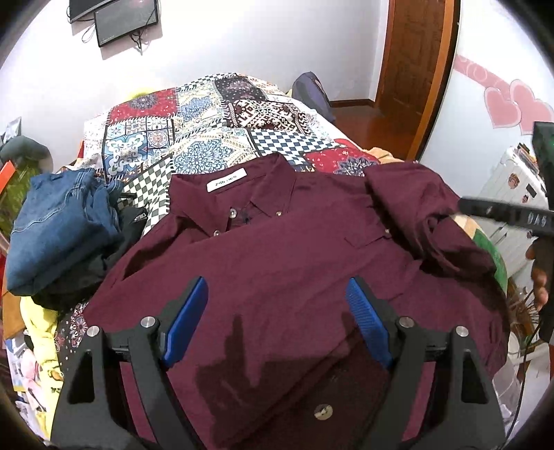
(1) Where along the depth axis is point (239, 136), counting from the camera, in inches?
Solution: 16.4 in
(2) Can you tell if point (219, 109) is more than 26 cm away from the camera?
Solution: yes
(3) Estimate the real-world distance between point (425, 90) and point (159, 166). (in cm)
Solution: 198.3 cm
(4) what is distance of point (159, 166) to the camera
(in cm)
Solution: 38.3 cm
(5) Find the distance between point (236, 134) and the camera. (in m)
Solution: 0.420 m
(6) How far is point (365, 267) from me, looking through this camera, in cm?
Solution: 21.6 cm
